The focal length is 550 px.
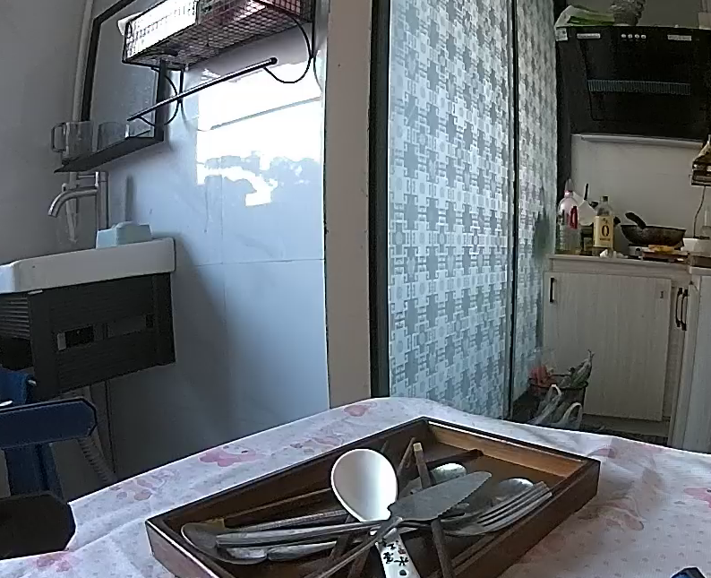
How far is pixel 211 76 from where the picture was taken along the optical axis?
3.283 feet

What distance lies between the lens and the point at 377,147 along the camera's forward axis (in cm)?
107.0

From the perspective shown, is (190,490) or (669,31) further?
(669,31)

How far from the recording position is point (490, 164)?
1.649 m

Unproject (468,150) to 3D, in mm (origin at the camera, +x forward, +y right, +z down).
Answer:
(1496, 302, -396)

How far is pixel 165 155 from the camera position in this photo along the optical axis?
1.092m

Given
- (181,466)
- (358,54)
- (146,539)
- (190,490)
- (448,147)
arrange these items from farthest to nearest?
(448,147), (358,54), (181,466), (190,490), (146,539)

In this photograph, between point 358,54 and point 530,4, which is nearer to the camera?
point 358,54

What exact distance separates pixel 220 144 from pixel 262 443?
2.165 feet

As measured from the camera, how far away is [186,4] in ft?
2.734

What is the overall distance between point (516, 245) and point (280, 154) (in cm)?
120.0

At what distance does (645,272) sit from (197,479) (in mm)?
2011

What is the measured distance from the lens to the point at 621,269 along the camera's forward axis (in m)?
2.024

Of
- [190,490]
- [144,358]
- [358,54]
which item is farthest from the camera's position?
[144,358]

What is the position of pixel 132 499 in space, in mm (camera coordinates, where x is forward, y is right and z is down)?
(398, -187, 159)

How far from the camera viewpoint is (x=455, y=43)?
1.402 metres

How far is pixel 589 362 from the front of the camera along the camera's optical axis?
1894 mm

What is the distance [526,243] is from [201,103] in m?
1.365

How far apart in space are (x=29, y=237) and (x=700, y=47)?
256.2 centimetres

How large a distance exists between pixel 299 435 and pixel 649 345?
6.179 feet

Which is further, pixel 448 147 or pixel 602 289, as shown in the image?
pixel 602 289

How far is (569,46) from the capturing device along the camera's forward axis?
7.697 ft

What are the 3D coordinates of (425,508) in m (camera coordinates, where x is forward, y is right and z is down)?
(0.299, 0.040, 0.127)
